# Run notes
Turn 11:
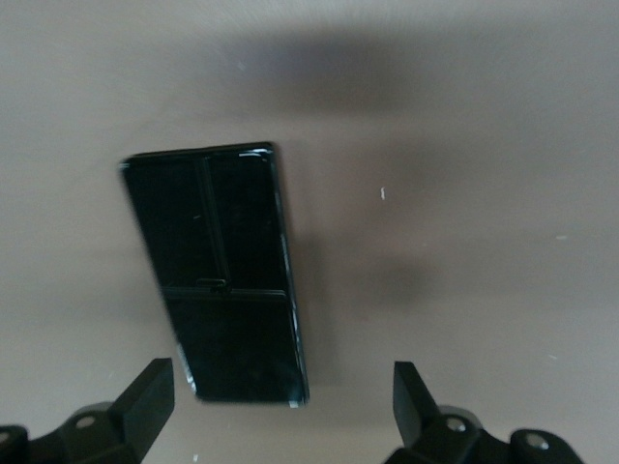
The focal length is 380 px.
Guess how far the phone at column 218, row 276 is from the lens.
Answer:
19.2 cm from the camera.
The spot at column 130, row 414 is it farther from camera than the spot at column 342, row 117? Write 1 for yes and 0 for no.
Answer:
0
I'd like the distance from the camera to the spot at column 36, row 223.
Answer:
Roughly 19.7 cm from the viewpoint.
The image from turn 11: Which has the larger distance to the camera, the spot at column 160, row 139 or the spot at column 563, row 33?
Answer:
That would be the spot at column 160, row 139.
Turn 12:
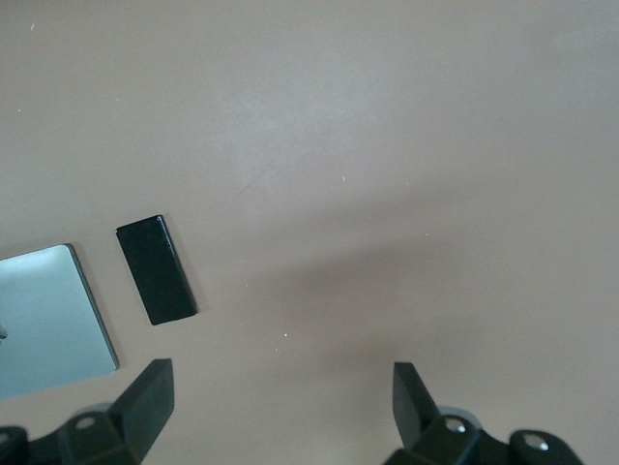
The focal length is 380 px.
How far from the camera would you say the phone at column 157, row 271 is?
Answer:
It's about 55.4 cm away.
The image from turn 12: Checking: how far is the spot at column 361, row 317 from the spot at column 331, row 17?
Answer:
roughly 41.9 cm
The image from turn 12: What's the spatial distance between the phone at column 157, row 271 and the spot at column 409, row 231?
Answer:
It's about 37.5 cm.
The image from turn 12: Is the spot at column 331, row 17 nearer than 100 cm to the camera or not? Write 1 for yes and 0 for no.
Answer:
1
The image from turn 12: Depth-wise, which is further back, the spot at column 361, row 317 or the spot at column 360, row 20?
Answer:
That's the spot at column 361, row 317.
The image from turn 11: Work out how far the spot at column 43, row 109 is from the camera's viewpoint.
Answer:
I'd estimate 16.9 cm.
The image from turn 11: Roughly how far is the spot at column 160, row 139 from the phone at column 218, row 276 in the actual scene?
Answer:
Approximately 7.2 cm.
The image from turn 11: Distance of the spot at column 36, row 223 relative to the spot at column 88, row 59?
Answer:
Just about 9.4 cm.
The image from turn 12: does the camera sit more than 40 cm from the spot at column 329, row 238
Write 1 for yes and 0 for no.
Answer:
1
